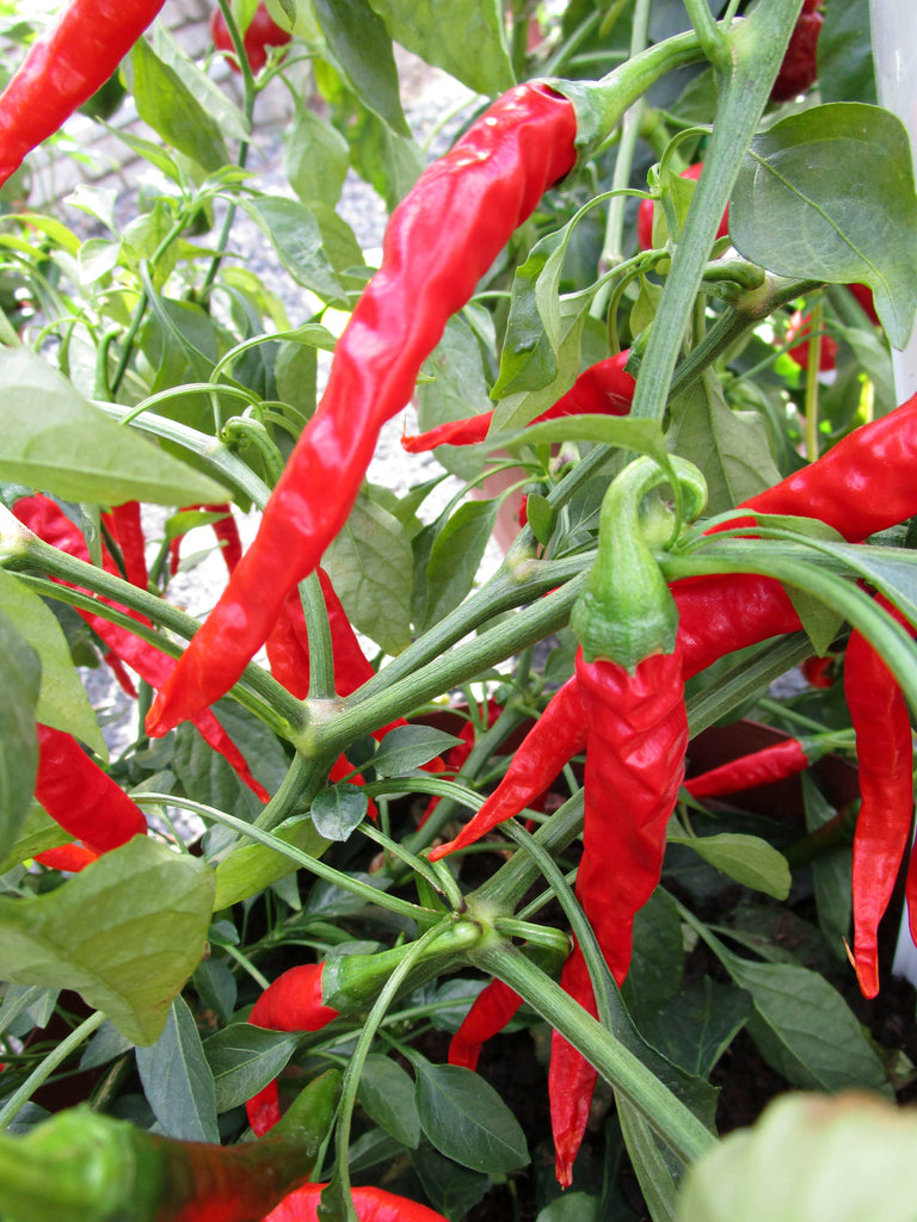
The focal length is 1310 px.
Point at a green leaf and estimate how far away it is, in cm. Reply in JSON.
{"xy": [373, 573], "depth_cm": 32.1}
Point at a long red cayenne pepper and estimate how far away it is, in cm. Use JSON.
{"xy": [382, 366], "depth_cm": 20.1}
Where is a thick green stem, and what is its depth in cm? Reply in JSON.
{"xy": [602, 1050], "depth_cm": 23.2}
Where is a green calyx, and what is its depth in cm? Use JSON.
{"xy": [631, 565], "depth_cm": 20.5}
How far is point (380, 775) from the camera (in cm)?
28.0
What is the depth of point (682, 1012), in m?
0.363
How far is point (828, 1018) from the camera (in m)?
0.346
